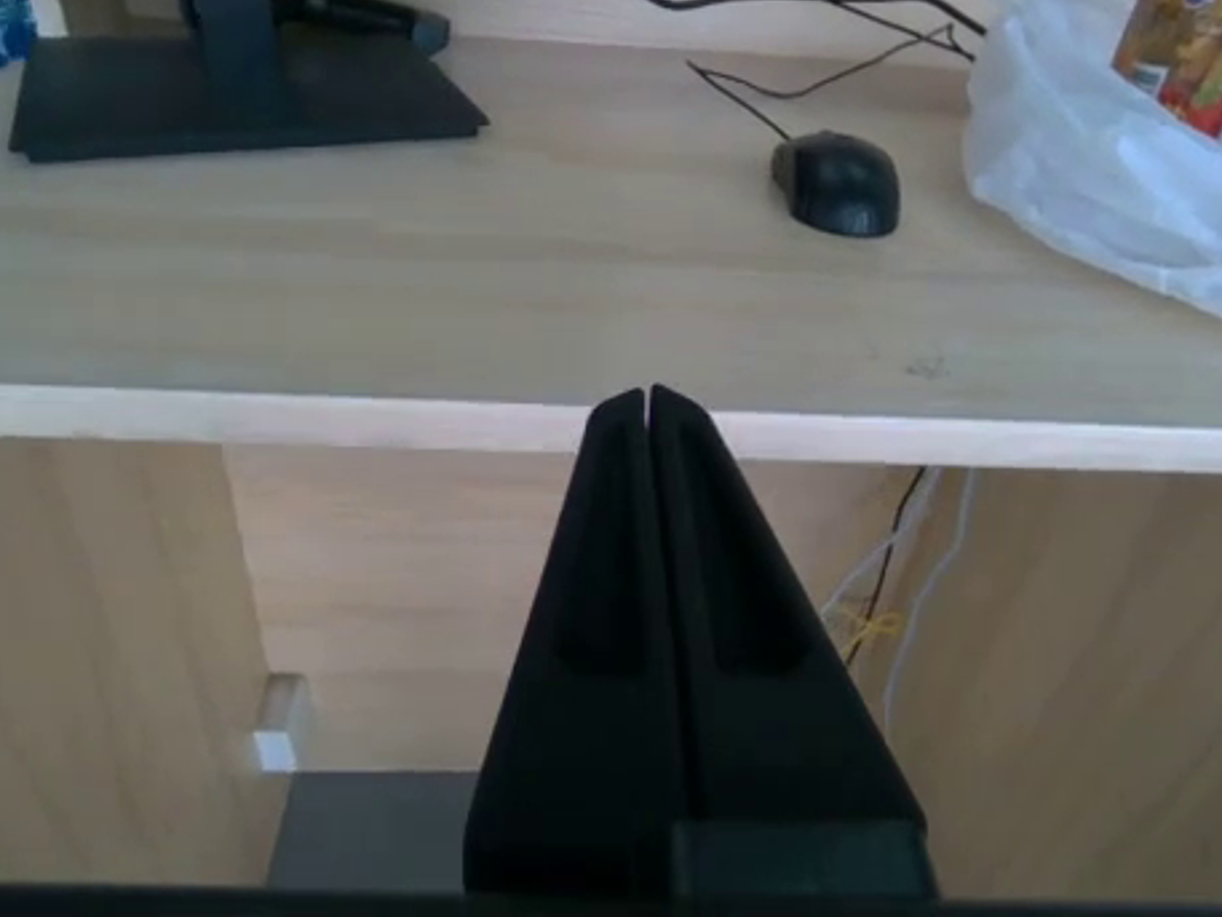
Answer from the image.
The black mouse @ column 832, row 169 is approximately 0.056 metres in width.
Of the monitor stand @ column 250, row 86 and the black mouse @ column 832, row 169, the one with the larger depth is the monitor stand.
